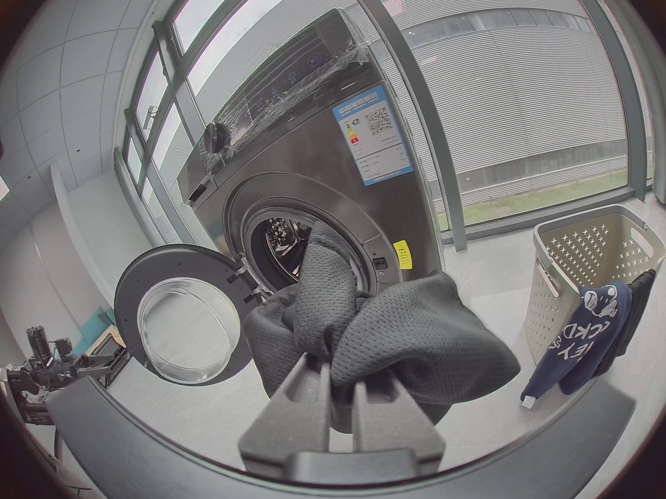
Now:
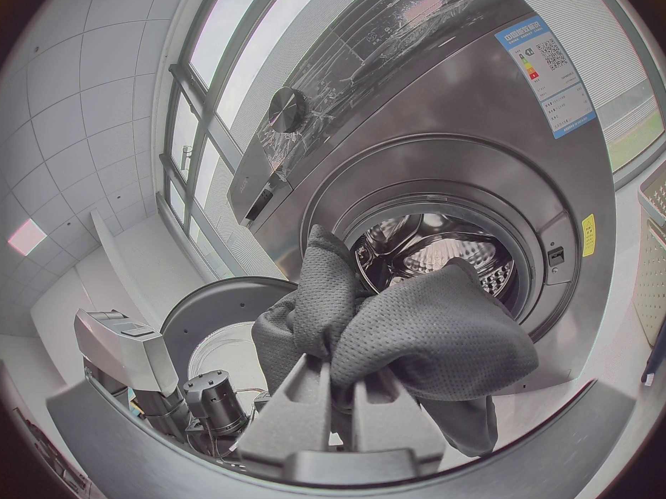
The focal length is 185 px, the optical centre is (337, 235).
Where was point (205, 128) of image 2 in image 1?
[173, 93]
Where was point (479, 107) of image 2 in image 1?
[317, 160]
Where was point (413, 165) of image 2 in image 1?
[283, 189]
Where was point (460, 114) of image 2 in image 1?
[306, 163]
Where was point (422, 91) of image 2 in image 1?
[285, 145]
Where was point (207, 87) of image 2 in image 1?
[183, 51]
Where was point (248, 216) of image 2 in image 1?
[191, 198]
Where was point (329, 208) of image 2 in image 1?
[239, 205]
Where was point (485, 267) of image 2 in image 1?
hidden
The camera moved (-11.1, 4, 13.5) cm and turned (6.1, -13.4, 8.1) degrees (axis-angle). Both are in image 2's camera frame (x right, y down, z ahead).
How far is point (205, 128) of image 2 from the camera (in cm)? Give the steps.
Same point in image 1: (173, 93)
Lens distortion: too large to triangulate
Depth ≈ 126.4 cm
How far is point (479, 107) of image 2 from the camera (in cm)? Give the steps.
Same point in image 1: (317, 160)
Lens distortion: too large to triangulate
Depth ≈ 12.0 cm
